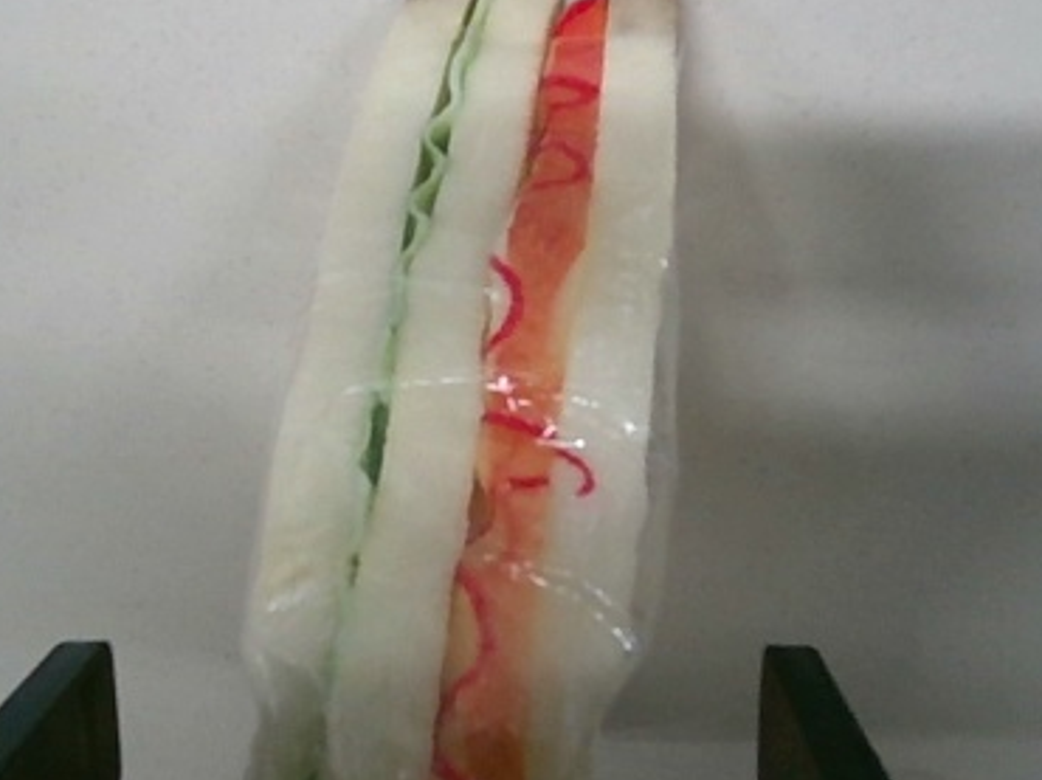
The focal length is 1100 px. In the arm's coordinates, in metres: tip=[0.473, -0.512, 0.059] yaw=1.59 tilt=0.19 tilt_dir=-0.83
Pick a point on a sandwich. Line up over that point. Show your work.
Sandwich: at (480, 468)
Spot straight below the gripper: (447, 660)
Error right in the image ~ 0.010 m
Error up in the image ~ 0.040 m
Image right, in the arm's axes = (cos(yaw), sin(yaw)) = (cos(1.59), sin(1.59)) = (-0.019, 1.000)
Image up, in the arm's axes = (-sin(yaw), cos(yaw)) = (-1.000, -0.019)
Move = error right * image right + error up * image up = 0.010 * (-0.019, 1.000) + 0.040 * (-1.000, -0.019) = (-0.040, 0.009) m
Goal = tip + move = (0.473, -0.512) + (-0.040, 0.009) = (0.433, -0.503) m
Distance to move = sqrt((-0.040)**2 + 0.009**2) = 0.041 m
Lined up before moving (within 0.02 m)? 0.041 >= 0.02, so no
